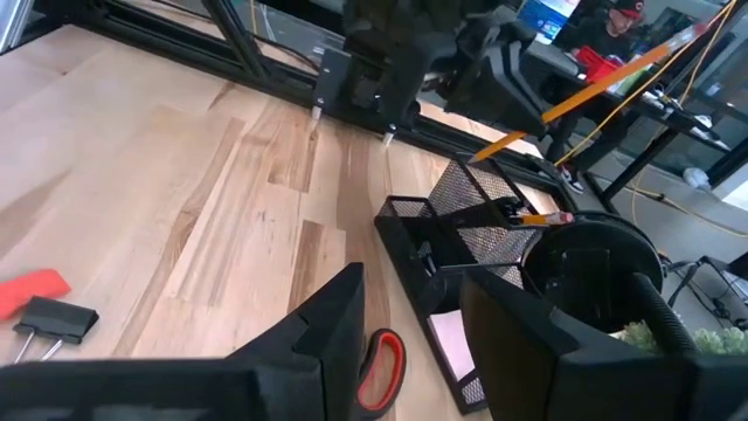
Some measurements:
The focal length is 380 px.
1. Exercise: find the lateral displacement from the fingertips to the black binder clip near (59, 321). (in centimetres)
19.4 centimetres left or so.
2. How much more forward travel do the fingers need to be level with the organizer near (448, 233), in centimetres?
Around 25.0 centimetres forward.
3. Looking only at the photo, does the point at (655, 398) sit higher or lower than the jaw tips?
The point at (655, 398) is lower in the photo.
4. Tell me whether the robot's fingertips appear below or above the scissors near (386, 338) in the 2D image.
In the 2D image, the robot's fingertips are above the scissors near (386, 338).
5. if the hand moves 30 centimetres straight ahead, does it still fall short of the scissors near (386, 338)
no
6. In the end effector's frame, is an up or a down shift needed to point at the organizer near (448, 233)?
It's down.
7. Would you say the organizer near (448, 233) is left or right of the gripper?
Right, I think.
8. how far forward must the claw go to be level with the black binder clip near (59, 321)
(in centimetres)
8.0 centimetres or so.
